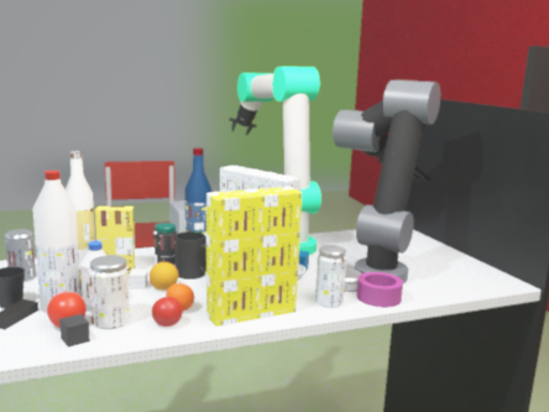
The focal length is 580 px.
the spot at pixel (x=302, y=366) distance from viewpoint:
2.9 m.
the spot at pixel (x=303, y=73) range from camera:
1.6 m.
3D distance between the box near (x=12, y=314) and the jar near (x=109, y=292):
0.2 m.
